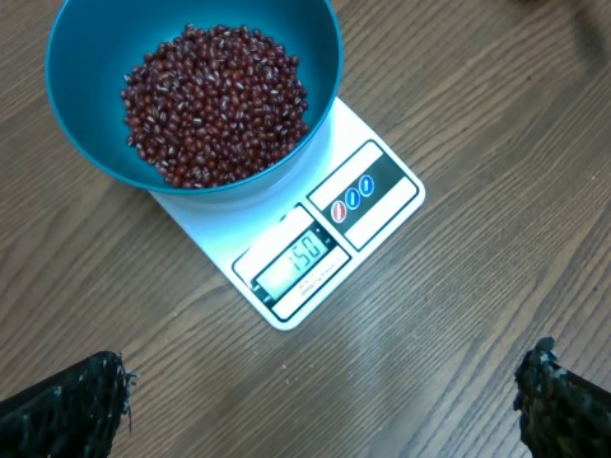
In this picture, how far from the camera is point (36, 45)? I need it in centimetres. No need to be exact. 36 centimetres.
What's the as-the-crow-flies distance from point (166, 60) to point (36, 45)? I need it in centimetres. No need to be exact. 15 centimetres.
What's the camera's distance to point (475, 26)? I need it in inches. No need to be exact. 14 inches.
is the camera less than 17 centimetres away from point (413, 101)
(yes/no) No.
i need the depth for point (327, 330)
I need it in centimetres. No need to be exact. 30 centimetres.
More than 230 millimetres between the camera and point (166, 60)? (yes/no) Yes.
